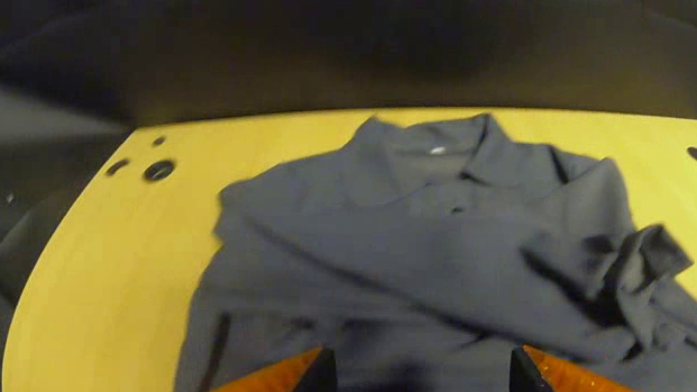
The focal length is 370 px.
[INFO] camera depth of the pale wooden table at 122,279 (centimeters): 32
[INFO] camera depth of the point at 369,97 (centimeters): 49
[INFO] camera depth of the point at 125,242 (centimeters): 37
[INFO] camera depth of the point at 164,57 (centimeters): 41
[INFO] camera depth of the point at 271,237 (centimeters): 34
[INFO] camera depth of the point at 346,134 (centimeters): 47
